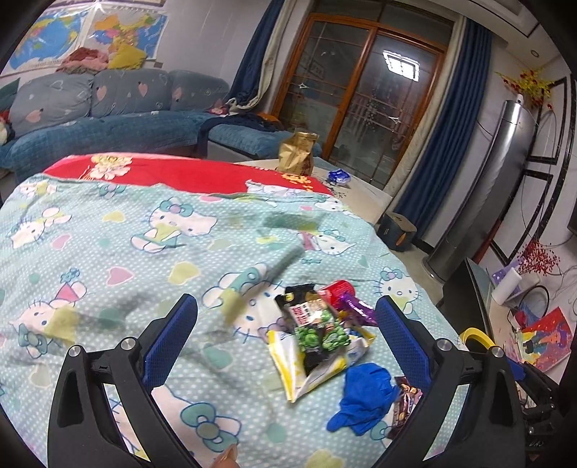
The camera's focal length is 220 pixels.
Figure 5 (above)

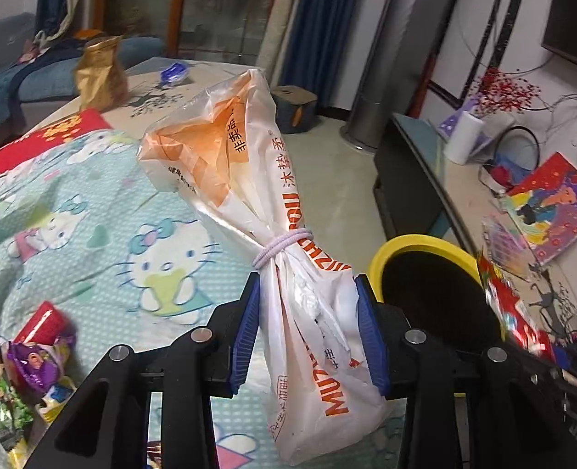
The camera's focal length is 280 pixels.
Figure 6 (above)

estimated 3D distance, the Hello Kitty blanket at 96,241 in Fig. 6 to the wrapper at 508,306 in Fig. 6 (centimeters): 35.2
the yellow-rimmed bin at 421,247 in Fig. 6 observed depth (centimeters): 43.0
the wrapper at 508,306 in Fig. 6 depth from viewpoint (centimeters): 14.0
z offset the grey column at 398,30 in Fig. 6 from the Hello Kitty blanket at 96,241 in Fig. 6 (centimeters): 100.3
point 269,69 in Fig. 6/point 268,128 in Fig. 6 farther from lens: point 269,69 in Fig. 6
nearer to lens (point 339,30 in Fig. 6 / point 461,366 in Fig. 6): point 461,366 in Fig. 6
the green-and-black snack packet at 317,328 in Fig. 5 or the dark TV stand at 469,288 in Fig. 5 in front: green-and-black snack packet
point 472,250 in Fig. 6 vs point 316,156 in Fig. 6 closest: point 472,250 in Fig. 6
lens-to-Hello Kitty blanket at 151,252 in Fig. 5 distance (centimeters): 22.4
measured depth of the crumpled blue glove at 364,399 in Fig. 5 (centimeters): 14.2
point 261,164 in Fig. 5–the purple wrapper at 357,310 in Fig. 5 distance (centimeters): 105.6
